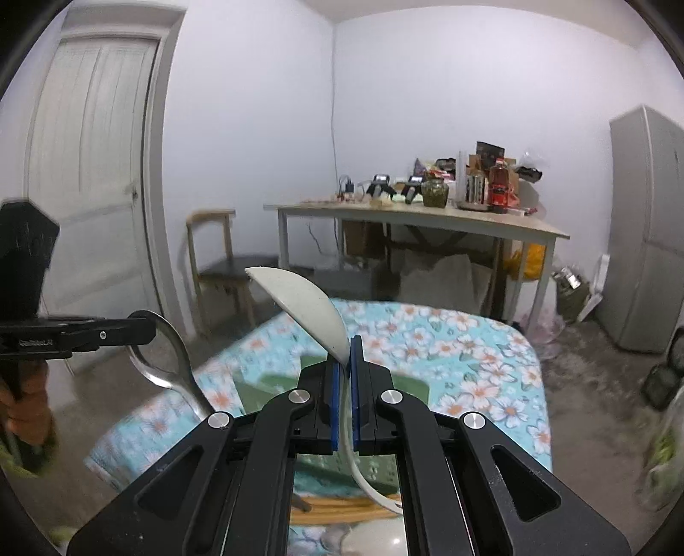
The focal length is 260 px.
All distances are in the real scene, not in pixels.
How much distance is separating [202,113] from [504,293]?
84.50 inches

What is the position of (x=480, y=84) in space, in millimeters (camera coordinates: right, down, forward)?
(1058, -1585, 1470)

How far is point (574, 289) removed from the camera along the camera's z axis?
4.270 feet

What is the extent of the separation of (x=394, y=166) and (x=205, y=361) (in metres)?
2.01

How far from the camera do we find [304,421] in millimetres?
72

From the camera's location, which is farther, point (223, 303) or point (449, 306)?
point (223, 303)

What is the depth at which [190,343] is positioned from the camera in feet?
4.26

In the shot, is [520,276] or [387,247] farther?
[387,247]

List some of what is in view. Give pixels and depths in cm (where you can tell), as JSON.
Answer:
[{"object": "white spoon", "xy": [305, 310], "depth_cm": 10.1}, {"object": "metal spoon", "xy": [165, 355]}]

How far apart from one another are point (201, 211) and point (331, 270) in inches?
32.36

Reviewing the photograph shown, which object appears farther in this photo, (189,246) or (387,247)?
(387,247)

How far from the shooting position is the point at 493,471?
0.145ft

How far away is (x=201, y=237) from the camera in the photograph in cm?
134.0

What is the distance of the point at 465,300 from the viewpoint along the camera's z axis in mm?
1348

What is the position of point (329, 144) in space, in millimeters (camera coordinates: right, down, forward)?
(-184, -1286, 2245)

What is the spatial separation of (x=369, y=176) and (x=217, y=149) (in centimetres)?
134.7

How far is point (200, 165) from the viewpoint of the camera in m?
1.22

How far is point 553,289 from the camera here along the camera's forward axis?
4.275 feet
